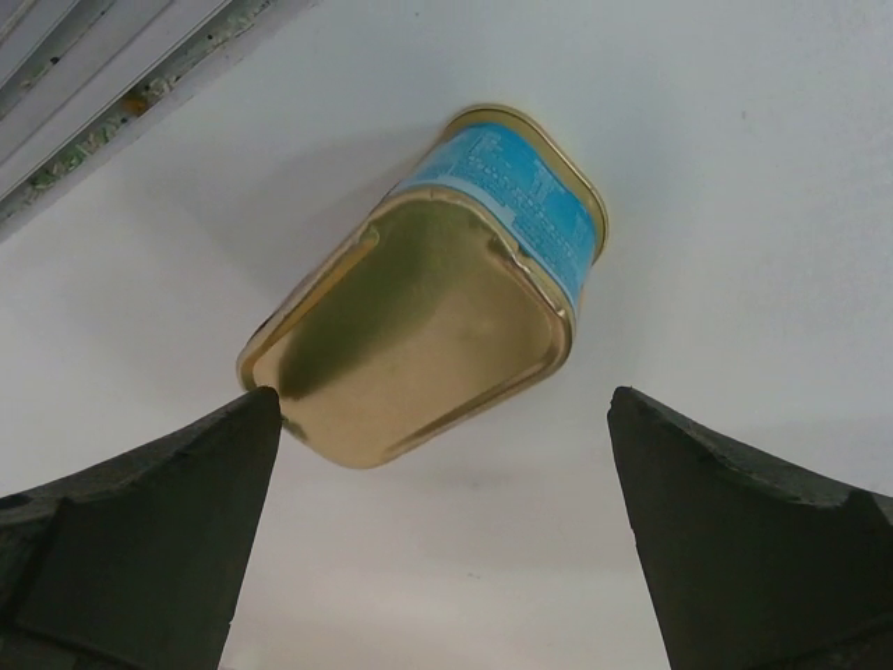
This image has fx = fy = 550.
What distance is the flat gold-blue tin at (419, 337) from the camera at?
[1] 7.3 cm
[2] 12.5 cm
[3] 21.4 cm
[2] 12.5 cm
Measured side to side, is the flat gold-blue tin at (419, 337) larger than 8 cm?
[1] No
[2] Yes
[1] No
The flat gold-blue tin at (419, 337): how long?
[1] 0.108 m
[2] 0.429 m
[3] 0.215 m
[1] 0.108 m
